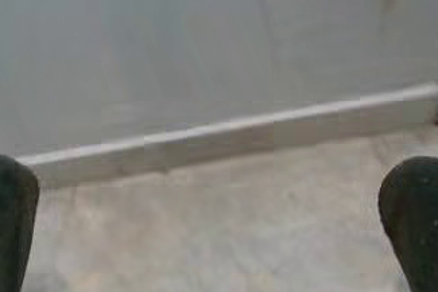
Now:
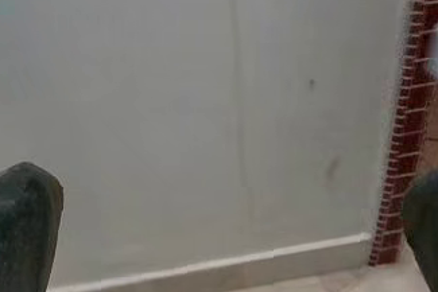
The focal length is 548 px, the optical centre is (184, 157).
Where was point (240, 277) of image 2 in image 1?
[267, 139]
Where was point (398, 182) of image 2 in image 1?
out of view
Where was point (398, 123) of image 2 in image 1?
out of view
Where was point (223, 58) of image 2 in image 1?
out of view
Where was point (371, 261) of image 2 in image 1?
out of view
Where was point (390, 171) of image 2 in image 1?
out of view
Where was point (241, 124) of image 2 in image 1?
out of view
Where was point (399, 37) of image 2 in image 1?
out of view
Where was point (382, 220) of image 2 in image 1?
out of view
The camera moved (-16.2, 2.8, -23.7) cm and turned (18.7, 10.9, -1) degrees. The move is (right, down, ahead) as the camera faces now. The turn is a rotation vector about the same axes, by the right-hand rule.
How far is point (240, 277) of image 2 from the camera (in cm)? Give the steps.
Match in image 1: (267, 139)
Lens distortion: small
Without the rotation = (267, 139) rotated by (-18.7, -10.9, 1) degrees = (161, 323)
Shift in x = 161 - 240 = -79 px
Pixels from centre = 161 - 184 = -23 px
Depth = (focal length × move right - pixels from centre × move ahead) / shift = (548 × (-16.2) - (-23) × (-23.7)) / (-79) = (-8877.6 - 545.1) / (-79) = -9422.7 / (-79) = 119.3 cm
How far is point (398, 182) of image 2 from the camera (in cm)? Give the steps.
Match in image 1: out of view, so can't triangulate
Estimated depth ≈ 111.3 cm
